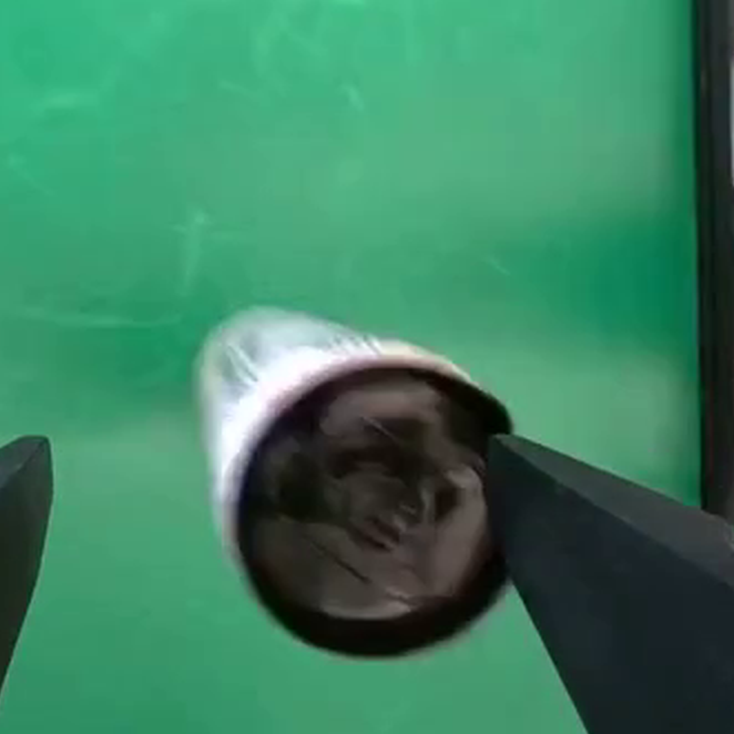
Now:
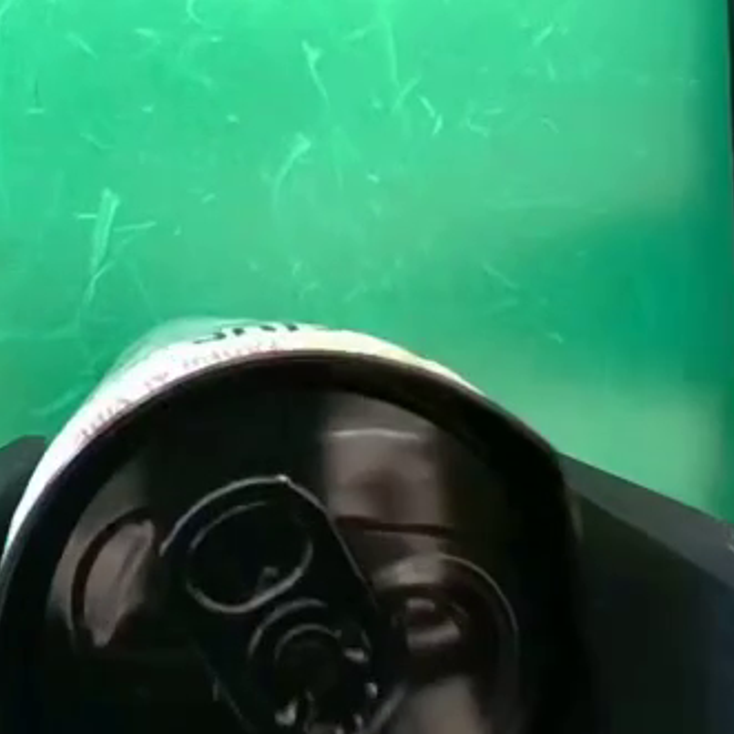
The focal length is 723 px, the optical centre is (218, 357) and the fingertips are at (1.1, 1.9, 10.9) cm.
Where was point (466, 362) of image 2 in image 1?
[473, 335]
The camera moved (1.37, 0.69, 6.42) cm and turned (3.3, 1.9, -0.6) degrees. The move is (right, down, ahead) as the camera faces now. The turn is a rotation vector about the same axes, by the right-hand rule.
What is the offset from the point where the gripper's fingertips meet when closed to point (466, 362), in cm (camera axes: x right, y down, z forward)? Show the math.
In image 1: (473, 335)
Lens distortion: small
Corrected for the turn = (473, 335) rotated by (-3.3, -1.9, 0.6) degrees = (446, 379)
Disparity in x = 446 - 466 = -20 px
Pixels from centre = 446 - 218 = 228 px
Depth = (focal length · move right - pixels from centre · move ahead) / disparity = (723 · 1.37 - 228 · 6.42) / (-20) = (990.51 - 1463.76) / (-20) = -473.25 / (-20) = 23.7 cm
Right of the camera = (x - centre x) · depth / focal length = (466 - 218) · 23.7 / 723 = 8.1 cm
Down from the camera = (y - centre y) · depth / focal length = (362 - 357) · 23.7 / 723 = 0.2 cm
From the fingertips = (right, down, depth) - fingertips = (8.1, 0.2, 23.7) - (1.1, 1.9, 10.9) = (7.0, -1.7, 12.8) cm
Is that point where the fingertips would close? no
